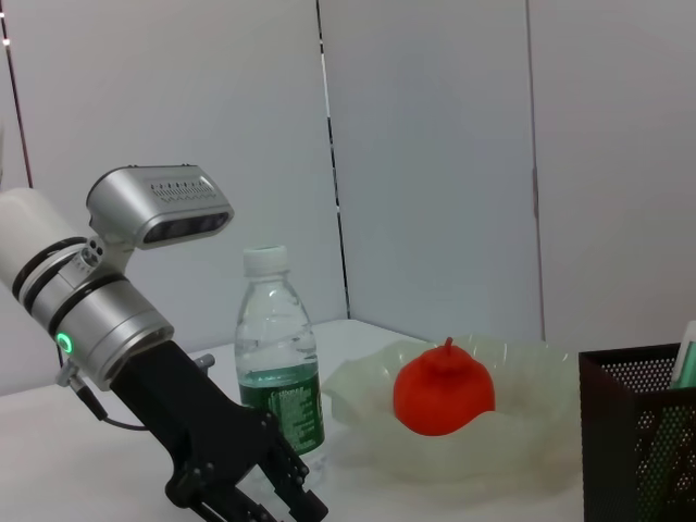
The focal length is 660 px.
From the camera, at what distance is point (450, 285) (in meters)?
0.778

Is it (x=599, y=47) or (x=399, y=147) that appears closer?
(x=599, y=47)

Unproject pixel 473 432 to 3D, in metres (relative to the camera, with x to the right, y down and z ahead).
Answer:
(0.079, 0.113, 0.438)

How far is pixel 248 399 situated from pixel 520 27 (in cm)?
41.7

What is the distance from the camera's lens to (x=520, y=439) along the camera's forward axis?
448 millimetres

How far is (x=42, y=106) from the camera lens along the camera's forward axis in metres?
0.782

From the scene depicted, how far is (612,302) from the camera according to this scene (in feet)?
1.907

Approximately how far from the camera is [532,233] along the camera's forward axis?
64.9cm

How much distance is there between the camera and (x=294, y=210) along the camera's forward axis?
37.30 inches

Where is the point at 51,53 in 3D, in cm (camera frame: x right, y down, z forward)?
(-35.5, -24.5, 78.0)

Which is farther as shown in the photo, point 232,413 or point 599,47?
point 599,47

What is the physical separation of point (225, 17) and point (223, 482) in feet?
2.240

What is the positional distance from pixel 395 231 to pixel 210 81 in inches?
12.32

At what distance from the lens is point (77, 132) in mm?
803

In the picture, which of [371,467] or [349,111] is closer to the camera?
[371,467]

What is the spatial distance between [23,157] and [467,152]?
513 millimetres

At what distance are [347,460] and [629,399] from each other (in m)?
0.258

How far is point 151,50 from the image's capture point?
831mm

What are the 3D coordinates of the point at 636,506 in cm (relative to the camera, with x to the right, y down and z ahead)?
(14.0, 12.2, 33.2)

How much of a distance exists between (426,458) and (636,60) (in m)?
0.346

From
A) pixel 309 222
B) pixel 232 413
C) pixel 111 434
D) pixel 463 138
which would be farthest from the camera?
pixel 309 222

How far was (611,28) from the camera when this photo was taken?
1.756 ft

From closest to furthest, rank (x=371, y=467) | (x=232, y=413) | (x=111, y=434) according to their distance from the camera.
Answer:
(x=232, y=413)
(x=371, y=467)
(x=111, y=434)
